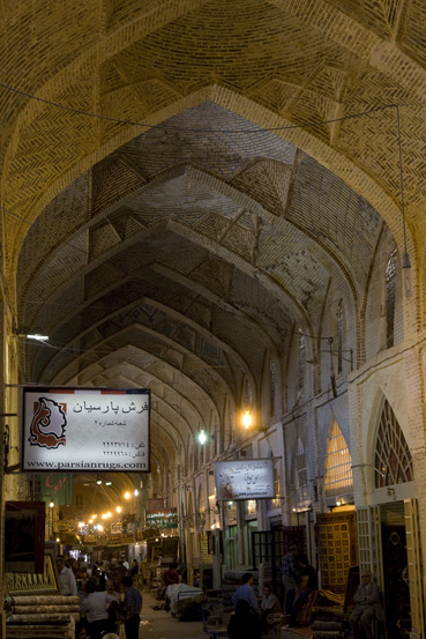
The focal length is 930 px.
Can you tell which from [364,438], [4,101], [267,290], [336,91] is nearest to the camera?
[4,101]

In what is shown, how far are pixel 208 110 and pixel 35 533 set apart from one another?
6.58 metres

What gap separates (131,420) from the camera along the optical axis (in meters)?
11.4

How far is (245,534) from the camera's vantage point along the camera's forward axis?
74.7ft

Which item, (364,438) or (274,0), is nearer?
(274,0)

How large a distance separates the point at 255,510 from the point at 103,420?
36.8 feet

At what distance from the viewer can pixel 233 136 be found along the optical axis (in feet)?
46.6

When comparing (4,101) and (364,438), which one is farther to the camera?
(364,438)

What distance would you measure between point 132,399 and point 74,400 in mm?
727

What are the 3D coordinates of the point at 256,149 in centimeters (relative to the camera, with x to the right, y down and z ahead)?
(68, -263, 1435)

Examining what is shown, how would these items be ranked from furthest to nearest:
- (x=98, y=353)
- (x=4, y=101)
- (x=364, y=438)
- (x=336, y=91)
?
(x=98, y=353) → (x=364, y=438) → (x=336, y=91) → (x=4, y=101)

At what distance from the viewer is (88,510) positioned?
57116 millimetres

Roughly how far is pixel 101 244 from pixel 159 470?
75.4ft

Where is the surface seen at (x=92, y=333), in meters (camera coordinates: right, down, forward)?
(-2.99, 0.34, 23.13)

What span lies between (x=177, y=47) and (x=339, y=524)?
841 centimetres

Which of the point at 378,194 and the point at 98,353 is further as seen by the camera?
the point at 98,353

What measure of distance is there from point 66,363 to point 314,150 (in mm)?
12428

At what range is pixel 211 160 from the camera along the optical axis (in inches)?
582

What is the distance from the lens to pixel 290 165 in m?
14.3

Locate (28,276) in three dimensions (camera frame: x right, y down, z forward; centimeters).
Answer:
(-298, -69, 1498)

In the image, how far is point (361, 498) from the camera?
13779 mm

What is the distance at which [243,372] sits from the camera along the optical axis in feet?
75.6

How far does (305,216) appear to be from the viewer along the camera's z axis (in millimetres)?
14639
